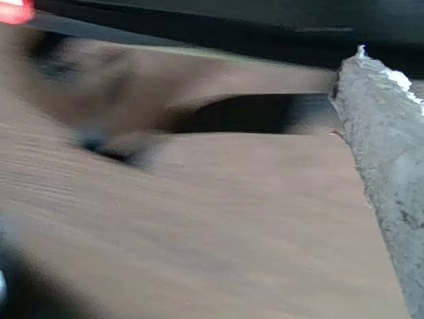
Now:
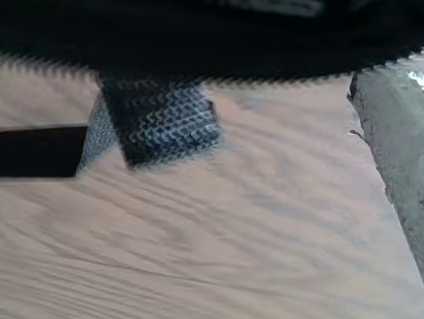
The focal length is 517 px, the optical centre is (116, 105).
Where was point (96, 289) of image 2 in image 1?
[314, 236]
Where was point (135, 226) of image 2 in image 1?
[351, 182]
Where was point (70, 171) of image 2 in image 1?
[293, 132]
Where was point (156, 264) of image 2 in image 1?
[370, 217]
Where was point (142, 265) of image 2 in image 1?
[357, 217]
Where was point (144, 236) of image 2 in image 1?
[359, 191]
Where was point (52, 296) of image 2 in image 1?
[275, 239]
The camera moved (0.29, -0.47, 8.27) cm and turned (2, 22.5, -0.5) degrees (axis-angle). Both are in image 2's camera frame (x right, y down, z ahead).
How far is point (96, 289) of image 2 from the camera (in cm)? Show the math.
Match in image 1: (314, 236)
Lens distortion: small
With the camera's turn undone = (314, 236) rotated by (-2, -22.5, 0.5) degrees = (102, 247)
Shift in y = 247 - 289 = -42 px
Pixels from centre = 247 - 105 = 142 px
Depth = (focal length * move down - pixels from centre * move ahead) / shift = (517 * (-0.47) - 142 * 8.27) / (-42) = (-242.99 - 1174.34) / (-42) = -1417.33 / (-42) = 33.7 cm
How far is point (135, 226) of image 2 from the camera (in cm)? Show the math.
Match in image 1: (351, 182)
Lens distortion: small
With the camera's turn undone = (351, 182) rotated by (-2, -22.5, 0.5) degrees = (133, 194)
Shift in y = 194 - 226 = -32 px
Pixels from centre = 194 - 105 = 89 px
Depth = (focal length * move down - pixels from centre * move ahead) / shift = (517 * (-0.47) - 89 * 8.27) / (-32) = (-242.99 - 736.03) / (-32) = -979.02 / (-32) = 30.6 cm
